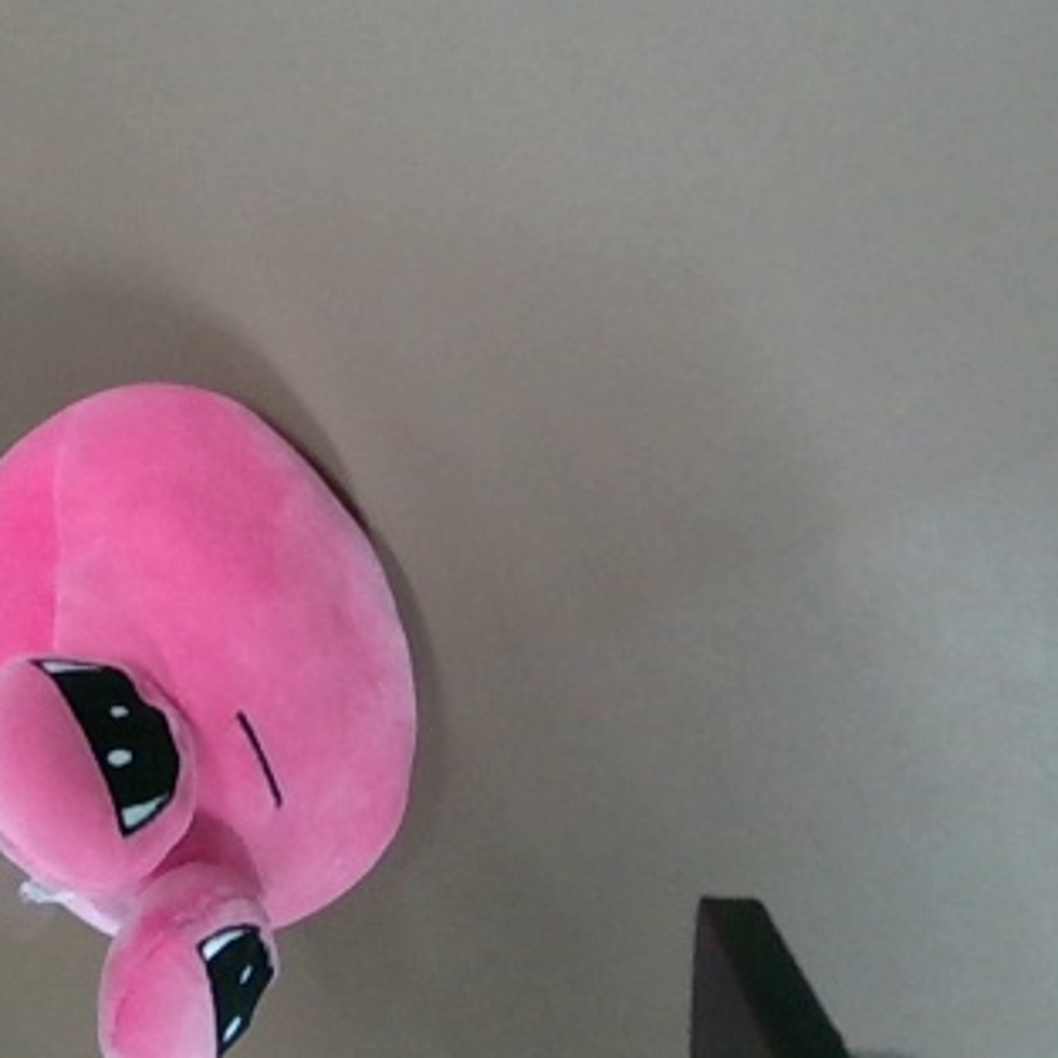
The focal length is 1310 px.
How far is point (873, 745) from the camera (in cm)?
46.2
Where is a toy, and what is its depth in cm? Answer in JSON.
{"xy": [180, 711], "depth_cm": 36.2}
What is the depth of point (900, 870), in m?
0.476
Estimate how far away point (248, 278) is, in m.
0.444
